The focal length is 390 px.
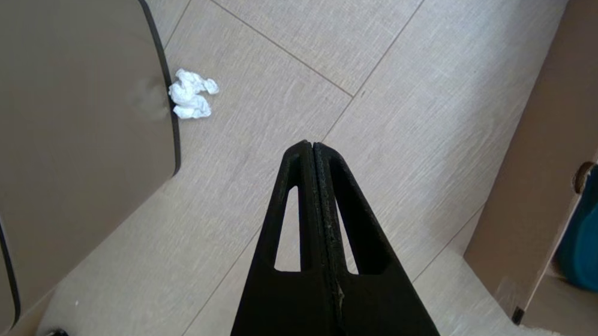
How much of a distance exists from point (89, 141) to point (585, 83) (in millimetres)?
429

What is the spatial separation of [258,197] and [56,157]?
275 millimetres

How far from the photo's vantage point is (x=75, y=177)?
257mm

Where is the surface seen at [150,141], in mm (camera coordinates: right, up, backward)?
(-150, 27, -387)

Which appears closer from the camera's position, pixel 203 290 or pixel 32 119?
pixel 32 119

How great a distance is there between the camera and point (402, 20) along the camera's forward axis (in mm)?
425

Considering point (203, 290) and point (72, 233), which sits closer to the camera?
point (72, 233)

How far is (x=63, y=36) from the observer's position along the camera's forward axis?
260 millimetres

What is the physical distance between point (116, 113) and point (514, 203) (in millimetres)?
409

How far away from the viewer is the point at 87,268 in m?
0.53

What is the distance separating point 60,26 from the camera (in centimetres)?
25.9

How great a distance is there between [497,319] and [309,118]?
1.217 ft

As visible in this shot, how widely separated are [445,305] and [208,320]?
0.32m

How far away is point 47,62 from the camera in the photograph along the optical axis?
240 millimetres

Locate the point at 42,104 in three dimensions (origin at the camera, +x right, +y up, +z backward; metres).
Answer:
(-0.157, 0.039, -0.230)

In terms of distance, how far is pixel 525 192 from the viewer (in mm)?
416

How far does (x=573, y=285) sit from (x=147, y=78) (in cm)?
54.6

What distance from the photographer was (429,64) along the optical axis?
0.44m

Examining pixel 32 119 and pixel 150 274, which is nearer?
pixel 32 119

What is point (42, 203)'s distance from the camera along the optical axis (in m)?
0.22

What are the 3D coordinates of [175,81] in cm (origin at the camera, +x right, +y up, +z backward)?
(-14.5, 10.2, -45.0)
